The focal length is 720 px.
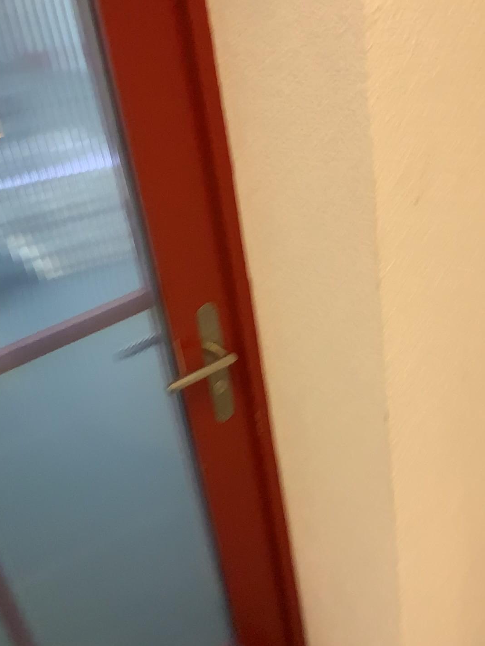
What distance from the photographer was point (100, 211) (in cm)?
214

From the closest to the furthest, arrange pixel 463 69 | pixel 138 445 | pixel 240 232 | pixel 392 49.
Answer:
pixel 392 49
pixel 463 69
pixel 240 232
pixel 138 445

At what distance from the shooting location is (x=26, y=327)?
1.37 metres

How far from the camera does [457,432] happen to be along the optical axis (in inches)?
44.0

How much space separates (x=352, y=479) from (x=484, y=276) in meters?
0.37

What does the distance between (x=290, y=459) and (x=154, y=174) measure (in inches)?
22.8

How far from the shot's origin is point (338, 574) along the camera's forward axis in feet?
4.32

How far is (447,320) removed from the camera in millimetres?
999

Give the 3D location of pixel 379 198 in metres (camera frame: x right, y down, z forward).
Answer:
(0.16, -0.14, 0.83)

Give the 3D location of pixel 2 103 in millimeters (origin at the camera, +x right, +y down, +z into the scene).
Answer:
(-305, -279, 912)

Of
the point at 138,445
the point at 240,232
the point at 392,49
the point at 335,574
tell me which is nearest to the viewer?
the point at 392,49

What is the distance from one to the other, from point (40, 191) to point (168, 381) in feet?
3.68

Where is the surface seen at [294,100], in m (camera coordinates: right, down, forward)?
(0.06, -0.27, 0.87)

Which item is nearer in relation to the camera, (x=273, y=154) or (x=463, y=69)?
(x=463, y=69)

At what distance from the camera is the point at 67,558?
3.98 feet

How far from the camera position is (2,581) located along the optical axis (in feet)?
3.79

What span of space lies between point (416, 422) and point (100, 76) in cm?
65

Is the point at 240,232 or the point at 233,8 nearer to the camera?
the point at 233,8

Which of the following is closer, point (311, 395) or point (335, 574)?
point (311, 395)

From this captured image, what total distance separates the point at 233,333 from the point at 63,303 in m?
0.46

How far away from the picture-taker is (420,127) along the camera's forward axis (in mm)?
833

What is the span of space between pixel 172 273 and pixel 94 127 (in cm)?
46

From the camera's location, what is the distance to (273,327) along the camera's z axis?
1.14 metres
